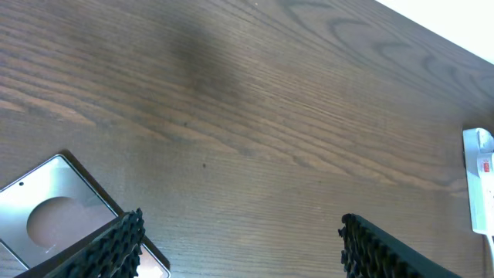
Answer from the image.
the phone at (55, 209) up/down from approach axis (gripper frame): down: 8.5 centimetres
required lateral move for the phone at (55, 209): left
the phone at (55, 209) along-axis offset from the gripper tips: 10.4 centimetres
